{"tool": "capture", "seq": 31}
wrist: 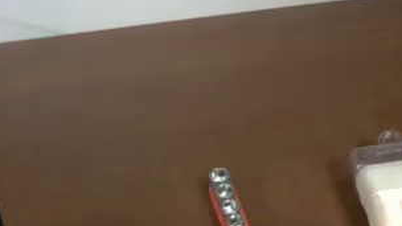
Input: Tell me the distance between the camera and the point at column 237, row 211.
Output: 0.303m.
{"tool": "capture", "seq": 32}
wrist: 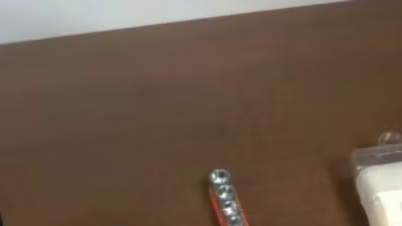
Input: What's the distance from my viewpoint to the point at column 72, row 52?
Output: 0.584m.
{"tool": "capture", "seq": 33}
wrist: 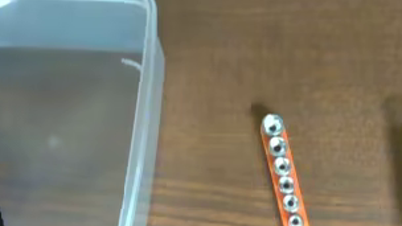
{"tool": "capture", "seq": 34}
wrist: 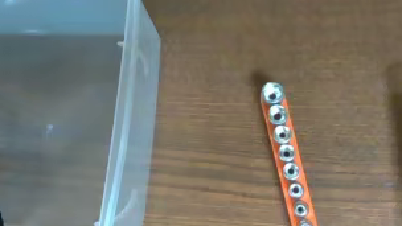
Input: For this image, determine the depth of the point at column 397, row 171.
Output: 0.302m.
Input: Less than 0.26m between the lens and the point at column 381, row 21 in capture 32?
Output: No.
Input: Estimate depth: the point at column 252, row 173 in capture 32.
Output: 0.348m.
